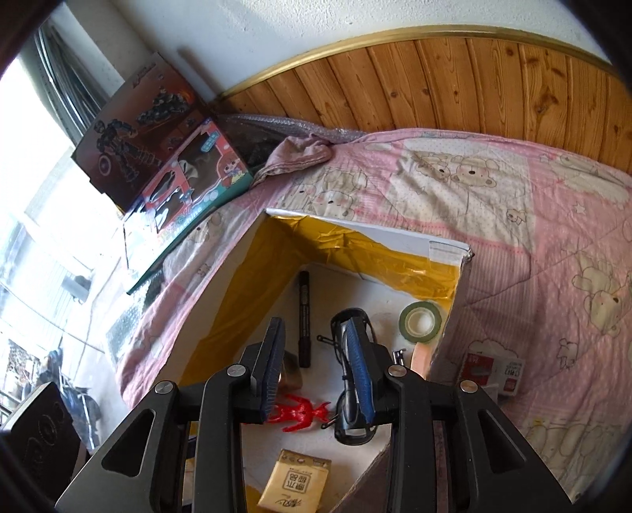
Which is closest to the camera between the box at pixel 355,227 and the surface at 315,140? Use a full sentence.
Weighing the box at pixel 355,227 against the surface at 315,140 for camera distance, the nearer is the box at pixel 355,227.
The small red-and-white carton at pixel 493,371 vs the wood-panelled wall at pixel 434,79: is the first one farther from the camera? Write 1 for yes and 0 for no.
0
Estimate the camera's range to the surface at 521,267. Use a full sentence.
In camera coordinates, the surface at 521,267 has a depth of 0.215 metres.
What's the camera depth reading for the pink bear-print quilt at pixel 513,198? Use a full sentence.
The z-distance from the camera to the pink bear-print quilt at pixel 513,198 is 0.263 metres.
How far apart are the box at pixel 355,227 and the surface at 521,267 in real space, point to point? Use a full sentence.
A straight line from the box at pixel 355,227 to the surface at 521,267 would be 0.218 metres long.
